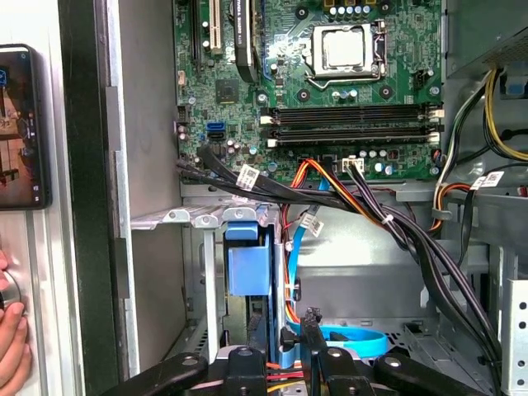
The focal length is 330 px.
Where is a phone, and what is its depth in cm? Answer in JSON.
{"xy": [25, 175], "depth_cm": 33.3}
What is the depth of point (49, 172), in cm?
34.0
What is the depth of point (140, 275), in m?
0.227
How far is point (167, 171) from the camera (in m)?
0.287
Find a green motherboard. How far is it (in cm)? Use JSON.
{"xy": [376, 115], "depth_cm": 29.4}
